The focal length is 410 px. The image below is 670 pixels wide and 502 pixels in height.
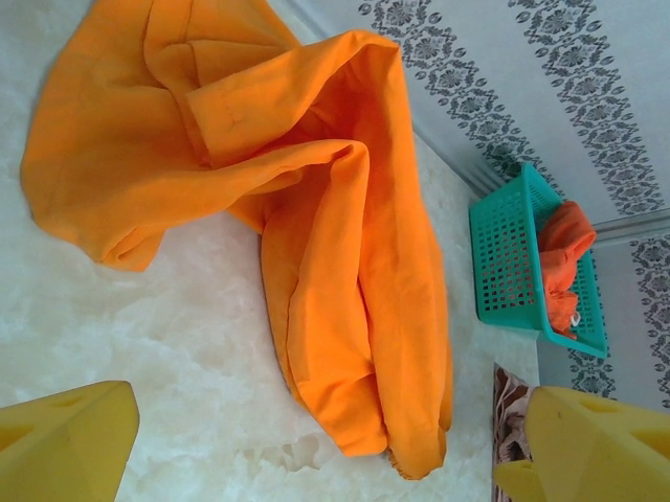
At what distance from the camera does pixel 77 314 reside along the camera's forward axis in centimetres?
23.4

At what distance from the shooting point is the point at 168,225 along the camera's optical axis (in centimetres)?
23.3

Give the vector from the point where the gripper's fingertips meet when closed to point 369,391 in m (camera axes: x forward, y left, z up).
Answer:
(0.231, -0.031, -0.074)

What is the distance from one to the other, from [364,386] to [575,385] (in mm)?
651

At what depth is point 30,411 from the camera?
7.5 centimetres

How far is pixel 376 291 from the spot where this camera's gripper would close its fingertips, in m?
0.189

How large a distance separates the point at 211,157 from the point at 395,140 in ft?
0.370

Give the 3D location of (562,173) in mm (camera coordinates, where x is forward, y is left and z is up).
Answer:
(700, -402, 140)

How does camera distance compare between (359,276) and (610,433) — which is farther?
(359,276)

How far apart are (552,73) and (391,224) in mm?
417

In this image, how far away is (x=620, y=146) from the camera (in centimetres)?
62.8

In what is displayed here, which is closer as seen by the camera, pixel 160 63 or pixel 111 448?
pixel 111 448

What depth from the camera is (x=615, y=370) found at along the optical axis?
74.4cm

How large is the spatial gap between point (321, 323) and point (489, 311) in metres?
0.393

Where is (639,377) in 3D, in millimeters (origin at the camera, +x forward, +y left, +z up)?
(717, -548, -216)

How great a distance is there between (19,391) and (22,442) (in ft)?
0.604

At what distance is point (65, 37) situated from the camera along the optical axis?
260mm

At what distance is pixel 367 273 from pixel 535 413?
192 millimetres

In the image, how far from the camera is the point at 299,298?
0.281 metres

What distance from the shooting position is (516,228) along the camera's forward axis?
0.583m

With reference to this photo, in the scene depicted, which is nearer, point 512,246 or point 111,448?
point 111,448

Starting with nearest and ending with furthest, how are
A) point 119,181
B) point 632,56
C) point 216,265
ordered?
point 119,181 → point 216,265 → point 632,56

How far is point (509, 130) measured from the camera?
2.041ft

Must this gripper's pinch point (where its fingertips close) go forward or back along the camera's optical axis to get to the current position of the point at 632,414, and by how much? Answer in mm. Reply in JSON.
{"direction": "back", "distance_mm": 18}

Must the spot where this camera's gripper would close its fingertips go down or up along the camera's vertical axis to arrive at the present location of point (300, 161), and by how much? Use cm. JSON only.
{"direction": "up", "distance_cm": 8.7}

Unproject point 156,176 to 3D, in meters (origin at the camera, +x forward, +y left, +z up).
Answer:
(0.222, 0.093, 0.042)

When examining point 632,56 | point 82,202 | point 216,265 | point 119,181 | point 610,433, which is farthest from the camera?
point 632,56
